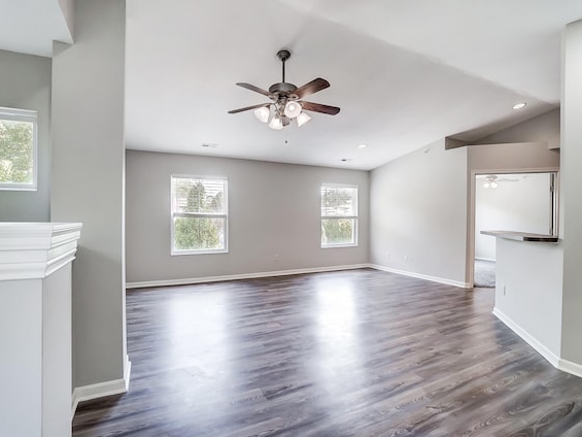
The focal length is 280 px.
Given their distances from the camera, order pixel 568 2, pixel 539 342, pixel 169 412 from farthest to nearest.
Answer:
pixel 539 342
pixel 568 2
pixel 169 412

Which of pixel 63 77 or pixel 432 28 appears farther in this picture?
pixel 432 28

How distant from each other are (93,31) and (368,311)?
4.04m

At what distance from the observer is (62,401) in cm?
96

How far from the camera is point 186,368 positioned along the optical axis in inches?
93.3

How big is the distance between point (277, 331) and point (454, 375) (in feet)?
5.53

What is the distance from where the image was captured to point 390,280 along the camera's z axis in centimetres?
576

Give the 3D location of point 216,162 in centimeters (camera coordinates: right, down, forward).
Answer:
(-149, -112, 564)

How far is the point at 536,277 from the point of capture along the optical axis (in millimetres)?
2953

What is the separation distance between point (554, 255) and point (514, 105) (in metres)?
3.16

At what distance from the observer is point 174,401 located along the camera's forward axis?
1946 mm

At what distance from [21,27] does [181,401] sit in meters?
2.80

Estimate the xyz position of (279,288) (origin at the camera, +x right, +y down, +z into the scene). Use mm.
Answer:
(-213, 1254, 5129)

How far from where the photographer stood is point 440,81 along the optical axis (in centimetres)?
370

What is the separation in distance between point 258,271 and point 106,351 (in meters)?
4.11

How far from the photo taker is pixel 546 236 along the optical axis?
9.18 feet

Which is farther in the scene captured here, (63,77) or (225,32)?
(225,32)

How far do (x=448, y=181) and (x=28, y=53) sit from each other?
6053 mm

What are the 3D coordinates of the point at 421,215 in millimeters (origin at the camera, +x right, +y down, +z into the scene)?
(2697, -54, 5981)

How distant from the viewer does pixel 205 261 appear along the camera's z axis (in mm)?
5554

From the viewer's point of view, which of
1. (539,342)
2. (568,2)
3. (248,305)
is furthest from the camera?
(248,305)

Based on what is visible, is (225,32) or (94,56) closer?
(94,56)

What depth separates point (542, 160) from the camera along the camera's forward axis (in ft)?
16.1
